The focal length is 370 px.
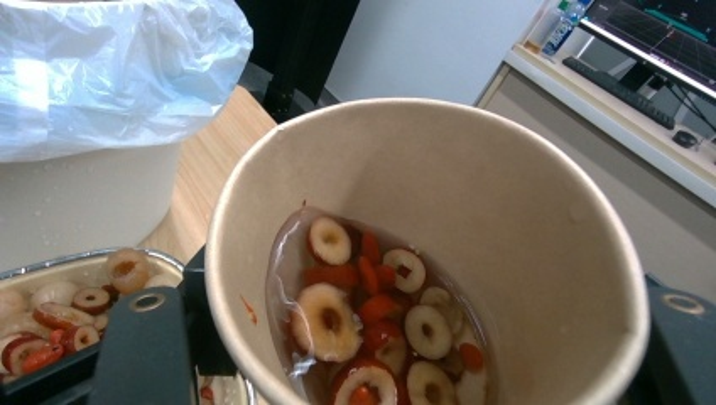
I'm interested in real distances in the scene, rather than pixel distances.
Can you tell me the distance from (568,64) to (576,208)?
1.555 meters

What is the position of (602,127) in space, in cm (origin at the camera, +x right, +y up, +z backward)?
(75.2, 23.3, -111.3)

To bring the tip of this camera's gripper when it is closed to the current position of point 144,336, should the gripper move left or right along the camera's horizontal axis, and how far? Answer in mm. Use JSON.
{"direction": "left", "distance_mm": 43}

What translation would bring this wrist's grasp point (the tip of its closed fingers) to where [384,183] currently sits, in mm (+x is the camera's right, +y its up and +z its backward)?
(0, 15, -8)

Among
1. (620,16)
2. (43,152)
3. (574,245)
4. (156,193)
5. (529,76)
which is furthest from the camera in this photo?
(620,16)

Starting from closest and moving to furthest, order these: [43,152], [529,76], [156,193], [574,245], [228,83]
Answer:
[574,245] → [43,152] → [228,83] → [156,193] → [529,76]

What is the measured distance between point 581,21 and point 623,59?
386 mm

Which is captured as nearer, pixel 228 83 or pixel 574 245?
pixel 574 245

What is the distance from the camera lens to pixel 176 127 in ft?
0.767

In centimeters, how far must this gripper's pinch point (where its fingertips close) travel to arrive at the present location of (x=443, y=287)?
3.2

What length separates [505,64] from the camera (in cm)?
131.1

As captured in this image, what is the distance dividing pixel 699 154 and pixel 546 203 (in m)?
1.454

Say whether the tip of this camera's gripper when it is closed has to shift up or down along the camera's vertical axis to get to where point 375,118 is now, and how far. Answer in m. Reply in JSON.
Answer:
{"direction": "up", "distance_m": 0.031}

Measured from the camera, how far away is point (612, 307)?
6.6 cm

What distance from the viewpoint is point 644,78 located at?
147.5 centimetres

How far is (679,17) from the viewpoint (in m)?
1.291

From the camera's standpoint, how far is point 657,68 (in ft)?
4.478

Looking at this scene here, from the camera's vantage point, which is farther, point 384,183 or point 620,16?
point 620,16

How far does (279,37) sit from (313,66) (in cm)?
18.7

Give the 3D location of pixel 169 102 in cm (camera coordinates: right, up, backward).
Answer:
(-11.7, 6.4, -22.9)

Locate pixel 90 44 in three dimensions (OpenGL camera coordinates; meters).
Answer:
(-0.126, 0.075, -0.172)

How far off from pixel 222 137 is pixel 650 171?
1.210 metres

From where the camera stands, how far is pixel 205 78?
0.239 metres

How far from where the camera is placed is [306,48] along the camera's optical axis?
5.026 ft

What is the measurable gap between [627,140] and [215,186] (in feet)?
3.845

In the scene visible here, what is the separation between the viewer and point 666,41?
1.326m
